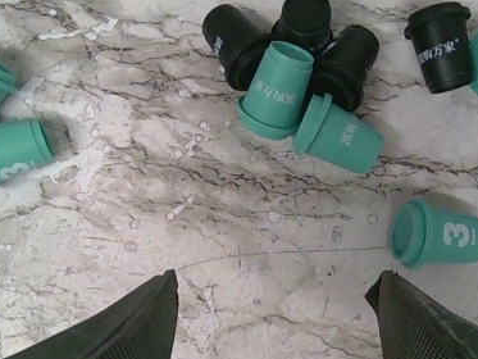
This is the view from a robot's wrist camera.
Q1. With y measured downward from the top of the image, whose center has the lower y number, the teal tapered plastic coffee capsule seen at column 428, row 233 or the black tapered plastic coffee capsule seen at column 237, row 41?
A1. the black tapered plastic coffee capsule

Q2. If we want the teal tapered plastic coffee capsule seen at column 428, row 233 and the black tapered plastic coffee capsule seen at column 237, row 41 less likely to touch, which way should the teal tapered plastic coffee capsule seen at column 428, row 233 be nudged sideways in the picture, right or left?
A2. right

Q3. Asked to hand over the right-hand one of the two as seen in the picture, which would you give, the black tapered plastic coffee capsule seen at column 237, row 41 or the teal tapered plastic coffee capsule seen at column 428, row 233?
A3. the teal tapered plastic coffee capsule

